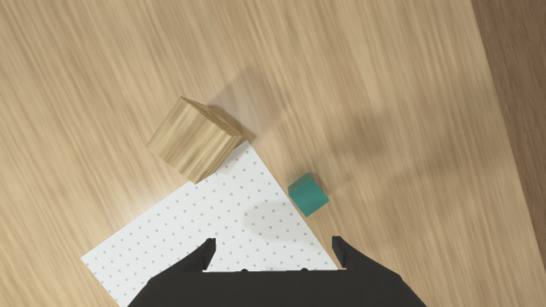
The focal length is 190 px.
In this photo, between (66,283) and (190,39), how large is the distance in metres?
0.362

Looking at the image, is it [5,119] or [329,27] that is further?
[5,119]

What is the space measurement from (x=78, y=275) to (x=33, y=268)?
0.062 m

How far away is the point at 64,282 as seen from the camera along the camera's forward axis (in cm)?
25.6

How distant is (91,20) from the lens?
0.217 meters

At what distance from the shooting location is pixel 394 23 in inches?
8.05

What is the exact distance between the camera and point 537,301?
9.15 inches

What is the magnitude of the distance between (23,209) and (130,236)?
14.6 centimetres

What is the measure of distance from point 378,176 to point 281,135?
126 mm

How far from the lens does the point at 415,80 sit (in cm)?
21.0

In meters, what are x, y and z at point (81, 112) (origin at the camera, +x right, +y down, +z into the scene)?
(-0.234, -0.049, 0.229)

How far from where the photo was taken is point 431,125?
0.704 feet

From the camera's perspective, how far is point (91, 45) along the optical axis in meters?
0.220

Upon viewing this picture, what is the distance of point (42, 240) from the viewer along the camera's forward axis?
0.250 m

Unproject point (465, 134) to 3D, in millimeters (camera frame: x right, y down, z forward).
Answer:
(220, -22, 214)

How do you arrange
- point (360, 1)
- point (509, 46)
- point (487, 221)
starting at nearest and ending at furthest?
point (360, 1), point (487, 221), point (509, 46)

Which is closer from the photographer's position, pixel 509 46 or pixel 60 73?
pixel 60 73
